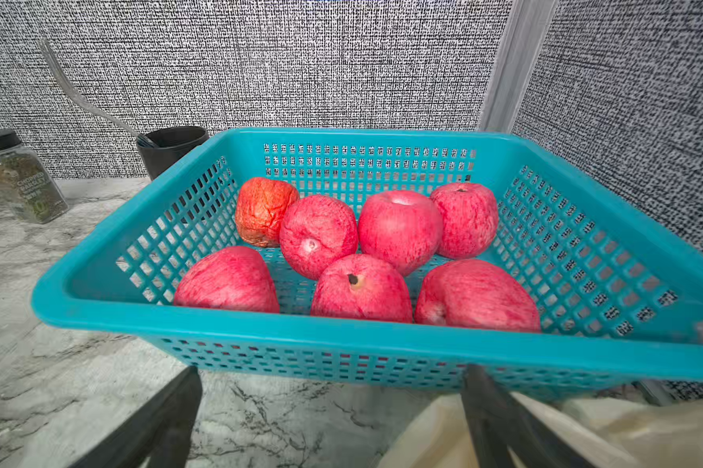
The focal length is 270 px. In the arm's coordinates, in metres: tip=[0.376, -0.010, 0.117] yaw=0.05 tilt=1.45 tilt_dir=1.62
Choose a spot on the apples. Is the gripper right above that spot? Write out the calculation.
Apples: at (399, 230)
Spot straight below the gripper: below the picture
Error right in the picture ≈ 0.057 m
Error up in the picture ≈ 0.141 m
Picture right, in the arm's axes = (cos(yaw), sin(yaw)) = (cos(0.05), sin(0.05)) = (0.999, 0.050)
Picture up, in the arm's axes = (-sin(yaw), cos(yaw)) = (-0.050, 0.999)
Move = error right · picture right + error up · picture up = 0.057 · (0.999, 0.050) + 0.141 · (-0.050, 0.999) = (0.050, 0.144) m
Goal = tip + move = (0.376, -0.010) + (0.050, 0.144) = (0.426, 0.134) m
Distance to move = √(0.050² + 0.144²) = 0.152 m
Lined up (within 0.02 m)? 0.152 ≥ 0.02, so no
